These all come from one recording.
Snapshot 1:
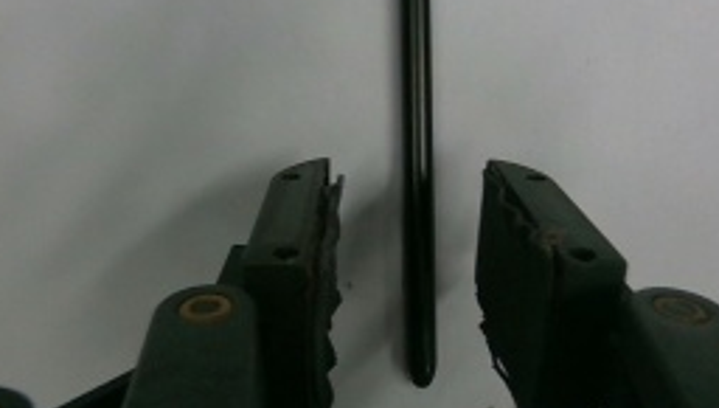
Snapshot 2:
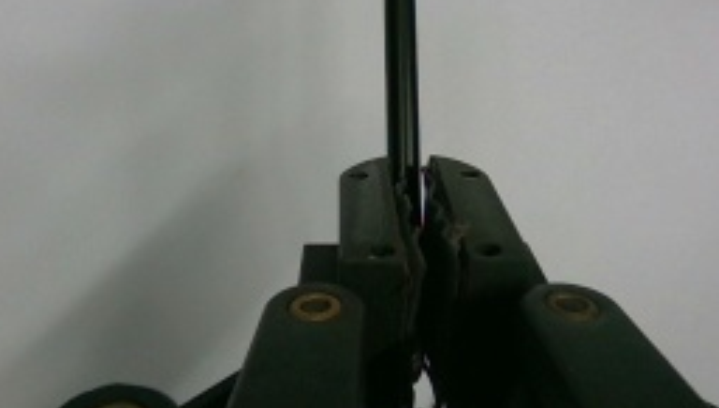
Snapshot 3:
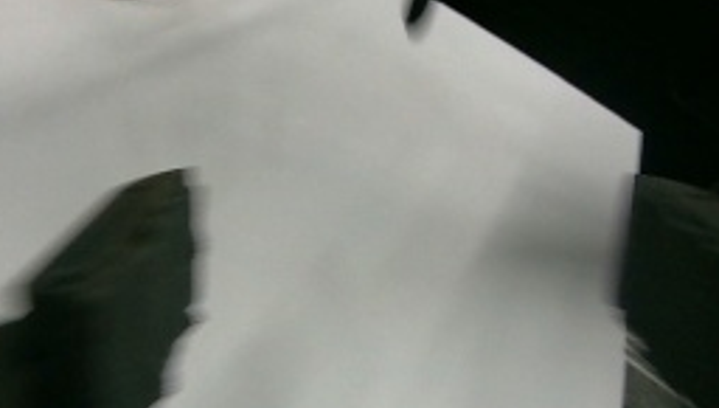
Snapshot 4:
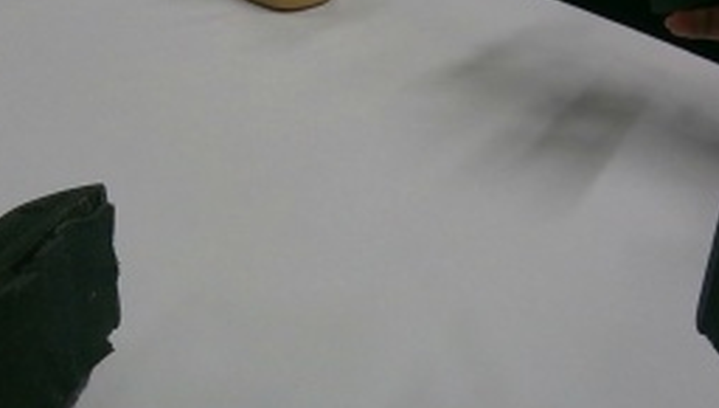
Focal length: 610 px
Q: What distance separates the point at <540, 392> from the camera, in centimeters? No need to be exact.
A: Roughly 21 cm.
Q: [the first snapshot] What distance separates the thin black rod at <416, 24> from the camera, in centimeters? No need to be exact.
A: The thin black rod at <416, 24> sits about 11 cm away.
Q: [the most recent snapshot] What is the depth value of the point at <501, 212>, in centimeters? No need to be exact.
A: Around 29 cm.
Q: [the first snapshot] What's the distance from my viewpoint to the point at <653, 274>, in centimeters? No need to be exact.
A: That's 12 cm.
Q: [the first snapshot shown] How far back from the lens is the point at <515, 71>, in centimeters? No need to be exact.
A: Approximately 12 cm.
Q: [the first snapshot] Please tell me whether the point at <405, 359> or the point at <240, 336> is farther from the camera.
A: The point at <405, 359> is deeper.
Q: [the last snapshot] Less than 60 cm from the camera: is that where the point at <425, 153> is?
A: Yes
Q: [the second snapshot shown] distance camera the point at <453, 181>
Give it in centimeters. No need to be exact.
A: 10 cm from the camera.
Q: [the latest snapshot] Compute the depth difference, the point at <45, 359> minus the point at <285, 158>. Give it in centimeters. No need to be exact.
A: -21 cm.
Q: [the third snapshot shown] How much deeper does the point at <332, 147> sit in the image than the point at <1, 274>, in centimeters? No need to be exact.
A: Roughly 12 cm.
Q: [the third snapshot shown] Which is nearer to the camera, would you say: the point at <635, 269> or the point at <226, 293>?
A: The point at <635, 269>.
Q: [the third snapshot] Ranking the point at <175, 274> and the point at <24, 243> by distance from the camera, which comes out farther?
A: The point at <24, 243>, by depth.
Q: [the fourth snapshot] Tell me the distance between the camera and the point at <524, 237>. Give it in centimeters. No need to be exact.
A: 28 cm, roughly.
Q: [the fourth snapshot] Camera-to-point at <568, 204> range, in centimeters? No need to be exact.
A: About 31 cm from the camera.
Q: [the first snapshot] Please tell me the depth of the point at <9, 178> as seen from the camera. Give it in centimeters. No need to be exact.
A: Roughly 12 cm from the viewpoint.
